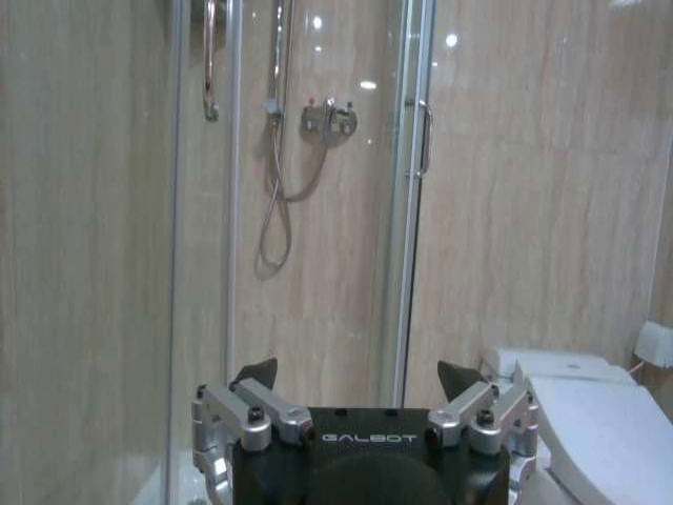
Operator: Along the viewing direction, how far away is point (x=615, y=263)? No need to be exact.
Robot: Estimated at 1.4 metres.
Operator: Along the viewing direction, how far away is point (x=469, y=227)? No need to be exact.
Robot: Estimated at 1.4 metres.
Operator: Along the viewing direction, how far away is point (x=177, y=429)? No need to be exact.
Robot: Estimated at 0.6 metres.
